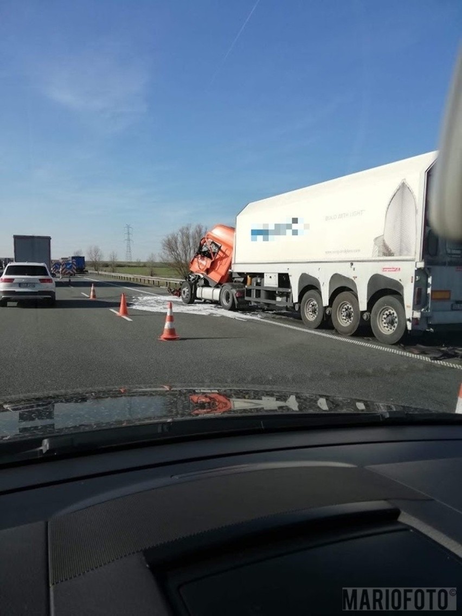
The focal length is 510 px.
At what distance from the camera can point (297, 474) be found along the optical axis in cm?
226

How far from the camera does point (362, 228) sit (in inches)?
448

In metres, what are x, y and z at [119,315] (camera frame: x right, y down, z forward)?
(-3.58, 0.23, 16.30)

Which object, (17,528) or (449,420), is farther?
(449,420)

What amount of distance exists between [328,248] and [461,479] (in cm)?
1069

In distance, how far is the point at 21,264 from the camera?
1925 cm

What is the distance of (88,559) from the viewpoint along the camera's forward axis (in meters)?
1.54

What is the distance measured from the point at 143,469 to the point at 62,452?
16.3 inches

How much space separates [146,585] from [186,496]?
0.57m

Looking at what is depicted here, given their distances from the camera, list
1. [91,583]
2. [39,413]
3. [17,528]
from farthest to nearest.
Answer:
1. [39,413]
2. [17,528]
3. [91,583]

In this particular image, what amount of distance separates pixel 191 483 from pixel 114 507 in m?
0.37

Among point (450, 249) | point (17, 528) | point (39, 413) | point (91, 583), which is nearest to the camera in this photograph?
point (91, 583)

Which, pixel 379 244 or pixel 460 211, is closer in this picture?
pixel 460 211

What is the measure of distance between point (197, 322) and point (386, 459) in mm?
12224

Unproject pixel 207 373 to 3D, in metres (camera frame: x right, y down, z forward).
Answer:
(-0.35, 0.97, 7.57)

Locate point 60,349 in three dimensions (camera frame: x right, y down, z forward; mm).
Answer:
(-3202, 784, 9523)

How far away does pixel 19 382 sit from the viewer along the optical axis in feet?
22.2

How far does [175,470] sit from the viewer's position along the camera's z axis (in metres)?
2.40

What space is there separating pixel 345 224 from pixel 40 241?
2686 cm

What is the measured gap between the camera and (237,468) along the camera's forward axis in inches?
93.8

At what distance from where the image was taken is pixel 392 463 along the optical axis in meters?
2.54

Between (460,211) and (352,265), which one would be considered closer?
(460,211)

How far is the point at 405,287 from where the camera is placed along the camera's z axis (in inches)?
397
